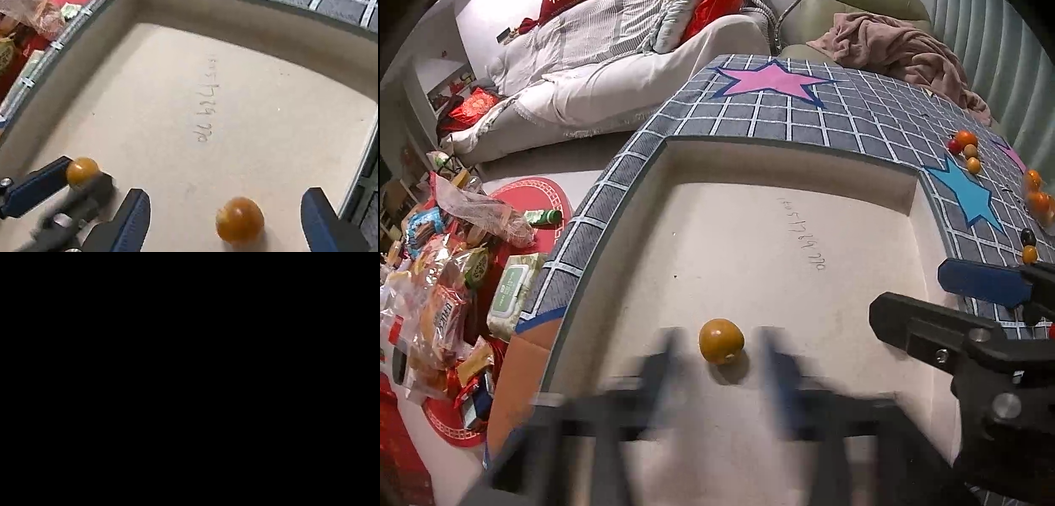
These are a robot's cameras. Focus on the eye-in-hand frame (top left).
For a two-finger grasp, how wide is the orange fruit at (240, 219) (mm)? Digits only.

23

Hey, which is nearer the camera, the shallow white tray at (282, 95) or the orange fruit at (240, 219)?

orange fruit

